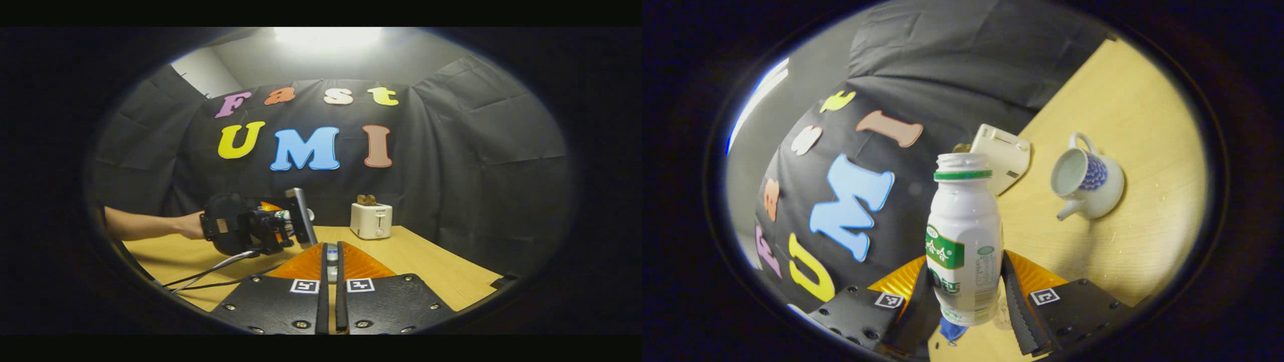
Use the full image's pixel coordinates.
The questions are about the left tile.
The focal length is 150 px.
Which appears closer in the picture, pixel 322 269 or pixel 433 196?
pixel 322 269

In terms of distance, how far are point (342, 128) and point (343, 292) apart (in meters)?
0.874

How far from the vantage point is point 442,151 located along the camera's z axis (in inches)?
26.16

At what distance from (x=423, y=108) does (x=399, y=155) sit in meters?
0.547

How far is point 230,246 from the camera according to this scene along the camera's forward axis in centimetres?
18.8

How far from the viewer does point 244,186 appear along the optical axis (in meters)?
0.789

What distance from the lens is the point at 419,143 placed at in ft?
2.481

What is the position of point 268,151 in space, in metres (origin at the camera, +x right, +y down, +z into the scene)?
(-0.294, -0.268, 0.790)

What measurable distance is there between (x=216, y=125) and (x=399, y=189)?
50.37 inches

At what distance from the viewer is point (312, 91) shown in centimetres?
80.6

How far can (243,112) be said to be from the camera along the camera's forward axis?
2.626 ft

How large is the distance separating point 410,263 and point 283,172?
2.397ft

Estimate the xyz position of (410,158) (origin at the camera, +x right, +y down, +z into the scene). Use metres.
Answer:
(0.526, -0.235, 0.762)

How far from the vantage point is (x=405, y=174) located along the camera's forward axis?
767mm

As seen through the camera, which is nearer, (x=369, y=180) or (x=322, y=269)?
(x=322, y=269)

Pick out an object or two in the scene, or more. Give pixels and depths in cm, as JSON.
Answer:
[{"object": "toaster", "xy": [371, 220], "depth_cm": 55.6}]

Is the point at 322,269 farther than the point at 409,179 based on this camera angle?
No

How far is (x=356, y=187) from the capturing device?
780 mm
